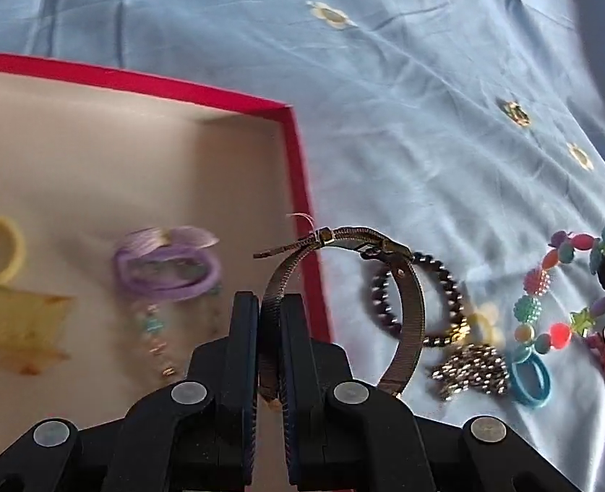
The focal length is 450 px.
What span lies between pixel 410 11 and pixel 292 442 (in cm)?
47.9

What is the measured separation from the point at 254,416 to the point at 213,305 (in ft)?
0.437

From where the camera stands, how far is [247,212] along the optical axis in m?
0.246

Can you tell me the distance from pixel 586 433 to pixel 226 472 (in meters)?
0.282

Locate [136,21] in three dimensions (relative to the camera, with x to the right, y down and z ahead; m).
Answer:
(-0.122, -0.164, 0.282)

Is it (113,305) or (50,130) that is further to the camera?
(50,130)

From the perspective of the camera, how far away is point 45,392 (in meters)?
0.157

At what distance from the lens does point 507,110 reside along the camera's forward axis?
42.7 centimetres

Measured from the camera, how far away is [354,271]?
25.6 cm

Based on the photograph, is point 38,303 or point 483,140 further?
point 483,140

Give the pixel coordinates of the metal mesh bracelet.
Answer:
(345, 289)

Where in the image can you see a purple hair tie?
[168,271]

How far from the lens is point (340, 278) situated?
0.250 m

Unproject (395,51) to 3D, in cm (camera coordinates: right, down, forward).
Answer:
(8.9, -17.8, 38.2)

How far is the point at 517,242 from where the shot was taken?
0.323 metres

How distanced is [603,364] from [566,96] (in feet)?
1.429

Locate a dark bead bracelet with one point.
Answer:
[439,289]

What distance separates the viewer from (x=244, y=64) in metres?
0.295

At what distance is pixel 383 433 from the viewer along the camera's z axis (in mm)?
74

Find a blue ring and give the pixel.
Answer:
[530,380]

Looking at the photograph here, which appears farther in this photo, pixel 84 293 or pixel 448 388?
pixel 448 388
